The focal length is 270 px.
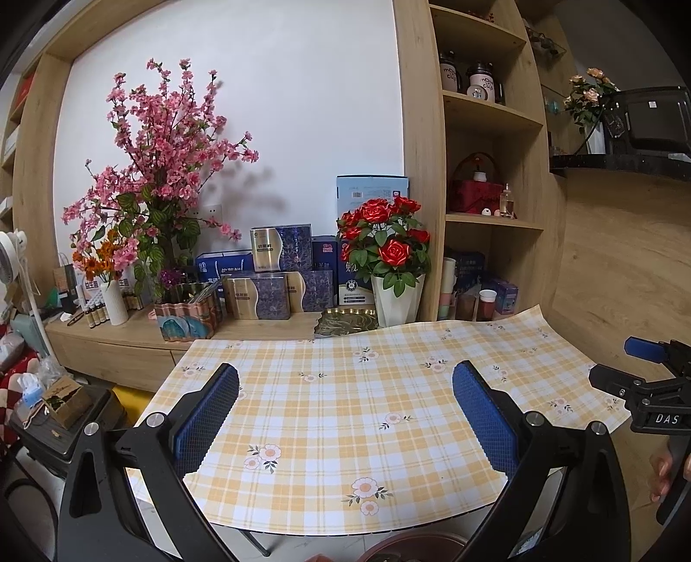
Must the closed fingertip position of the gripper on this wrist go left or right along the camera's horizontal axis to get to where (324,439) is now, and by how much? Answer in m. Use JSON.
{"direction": "left", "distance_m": 0.033}

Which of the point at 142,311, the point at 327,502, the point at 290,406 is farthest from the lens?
the point at 142,311

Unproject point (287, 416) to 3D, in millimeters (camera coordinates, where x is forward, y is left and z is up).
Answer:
(477, 110, -255)

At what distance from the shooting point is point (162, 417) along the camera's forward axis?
65 millimetres

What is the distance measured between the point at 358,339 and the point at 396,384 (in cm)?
22.1

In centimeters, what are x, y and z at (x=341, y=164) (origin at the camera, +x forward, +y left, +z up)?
(98.0, 0.6, 49.1)

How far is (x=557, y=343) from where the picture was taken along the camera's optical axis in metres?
0.650

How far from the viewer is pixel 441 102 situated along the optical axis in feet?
1.899

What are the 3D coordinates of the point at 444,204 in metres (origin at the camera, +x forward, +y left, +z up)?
(0.681, -0.281, 0.231)

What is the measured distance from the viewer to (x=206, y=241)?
1056 millimetres

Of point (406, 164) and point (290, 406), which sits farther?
point (406, 164)

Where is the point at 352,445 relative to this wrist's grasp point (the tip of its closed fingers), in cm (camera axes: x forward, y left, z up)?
(28.0, -1.7, -24.2)

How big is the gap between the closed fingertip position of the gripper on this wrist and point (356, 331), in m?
0.737

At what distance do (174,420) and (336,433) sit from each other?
1.425ft

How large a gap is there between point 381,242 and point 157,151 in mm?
784

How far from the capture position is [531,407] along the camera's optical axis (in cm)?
43.3

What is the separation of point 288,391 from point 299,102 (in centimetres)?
103.6

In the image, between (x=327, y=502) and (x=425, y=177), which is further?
(x=425, y=177)

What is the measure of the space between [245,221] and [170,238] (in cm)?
33.7

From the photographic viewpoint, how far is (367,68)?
0.838m

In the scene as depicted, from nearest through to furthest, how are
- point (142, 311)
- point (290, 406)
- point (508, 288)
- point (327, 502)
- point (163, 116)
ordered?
1. point (327, 502)
2. point (290, 406)
3. point (163, 116)
4. point (508, 288)
5. point (142, 311)

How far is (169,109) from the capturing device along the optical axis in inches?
24.77

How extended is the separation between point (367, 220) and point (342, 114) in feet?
1.875

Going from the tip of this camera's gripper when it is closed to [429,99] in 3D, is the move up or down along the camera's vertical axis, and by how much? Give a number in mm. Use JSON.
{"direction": "up", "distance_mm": 607}

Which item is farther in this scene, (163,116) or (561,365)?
(163,116)

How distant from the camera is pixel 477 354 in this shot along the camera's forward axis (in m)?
0.652

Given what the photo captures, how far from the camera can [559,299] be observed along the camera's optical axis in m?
0.768
